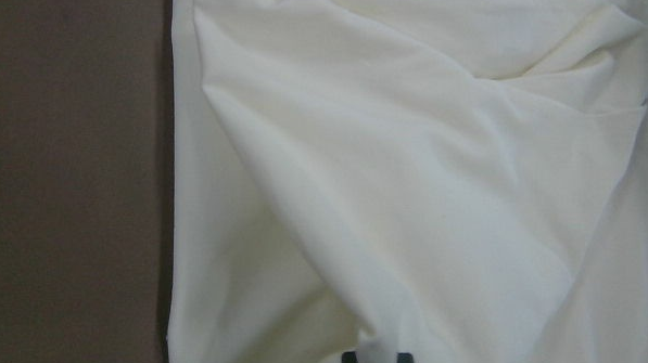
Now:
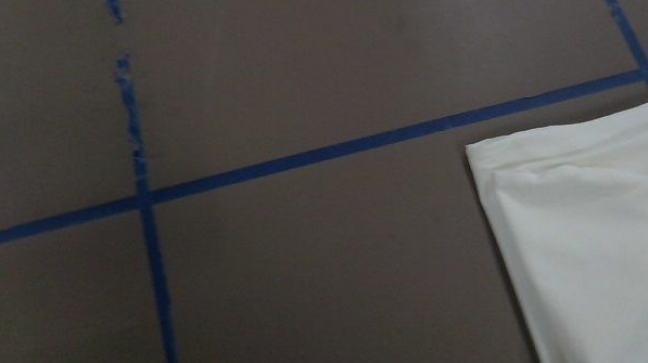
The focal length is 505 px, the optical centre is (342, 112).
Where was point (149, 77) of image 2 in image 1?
out of view
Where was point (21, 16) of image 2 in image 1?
out of view
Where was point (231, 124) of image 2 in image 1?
out of view
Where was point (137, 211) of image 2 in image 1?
out of view
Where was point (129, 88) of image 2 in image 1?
out of view
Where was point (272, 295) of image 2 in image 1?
out of view
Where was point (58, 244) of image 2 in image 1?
out of view
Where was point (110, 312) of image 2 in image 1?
out of view
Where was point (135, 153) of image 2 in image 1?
out of view
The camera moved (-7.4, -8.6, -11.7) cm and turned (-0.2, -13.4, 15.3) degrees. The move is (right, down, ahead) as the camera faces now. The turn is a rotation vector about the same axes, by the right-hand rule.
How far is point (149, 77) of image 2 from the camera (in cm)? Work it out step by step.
Same point in image 1: out of view, so can't triangulate
Estimated depth ≈ 37.2 cm
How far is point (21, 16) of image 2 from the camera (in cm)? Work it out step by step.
Same point in image 1: out of view, so can't triangulate
Estimated depth ≈ 38.0 cm
